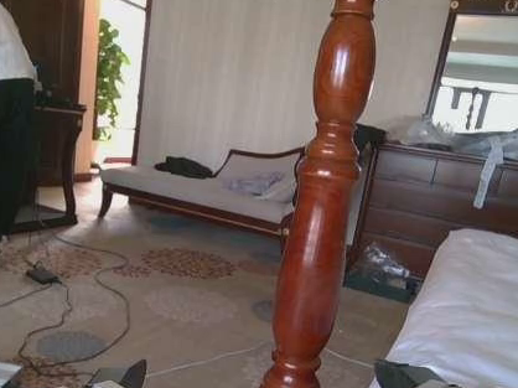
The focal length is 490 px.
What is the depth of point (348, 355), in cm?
205.4
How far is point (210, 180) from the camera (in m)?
3.754
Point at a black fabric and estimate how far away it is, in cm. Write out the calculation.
Position in the image: (182, 166)
Edges: (165, 162), (212, 173)
Span in the image = sqrt((212 - 165)^2 + (173 - 162)^2) = 48 px
Real span ≈ 39.8 cm
Depth = focal length * real span / span in the image = 490 * 39.8 / 48 = 406.3 cm
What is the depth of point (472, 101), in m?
3.169
